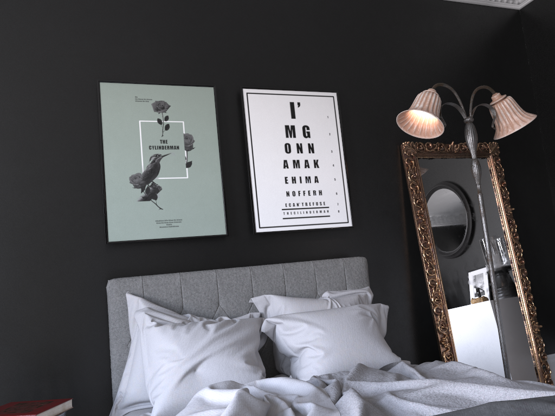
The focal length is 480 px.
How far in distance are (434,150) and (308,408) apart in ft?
9.17

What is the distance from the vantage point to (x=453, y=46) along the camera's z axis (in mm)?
4275

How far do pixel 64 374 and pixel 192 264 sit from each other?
3.28 feet

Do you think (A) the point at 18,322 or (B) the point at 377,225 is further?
(B) the point at 377,225

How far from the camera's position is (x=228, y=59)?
3525 mm

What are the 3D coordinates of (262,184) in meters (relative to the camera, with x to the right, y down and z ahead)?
(-0.11, -0.23, 3.41)

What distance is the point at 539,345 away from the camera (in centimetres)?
384

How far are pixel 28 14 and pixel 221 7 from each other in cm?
130

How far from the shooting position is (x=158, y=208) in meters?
3.14

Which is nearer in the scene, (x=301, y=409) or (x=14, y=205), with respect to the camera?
(x=301, y=409)

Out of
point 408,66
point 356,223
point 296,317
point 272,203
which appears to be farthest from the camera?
point 408,66

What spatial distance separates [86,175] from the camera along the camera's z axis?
3.07m

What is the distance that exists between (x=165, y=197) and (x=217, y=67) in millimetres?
1053

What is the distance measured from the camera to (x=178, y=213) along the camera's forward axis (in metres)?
3.18

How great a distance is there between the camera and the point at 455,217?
3901 millimetres

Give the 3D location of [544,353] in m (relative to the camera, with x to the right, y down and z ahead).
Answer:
(2.13, 1.09, 3.83)

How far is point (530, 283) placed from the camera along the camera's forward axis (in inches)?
164

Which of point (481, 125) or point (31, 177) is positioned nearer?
point (31, 177)

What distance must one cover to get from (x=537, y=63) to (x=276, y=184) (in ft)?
9.48

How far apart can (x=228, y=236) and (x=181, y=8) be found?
1.68m

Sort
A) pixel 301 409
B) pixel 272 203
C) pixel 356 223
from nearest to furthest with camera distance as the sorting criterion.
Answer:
pixel 301 409 → pixel 272 203 → pixel 356 223

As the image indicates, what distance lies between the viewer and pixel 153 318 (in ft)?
8.78

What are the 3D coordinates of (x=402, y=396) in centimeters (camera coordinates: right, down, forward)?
(48, 69, 185)
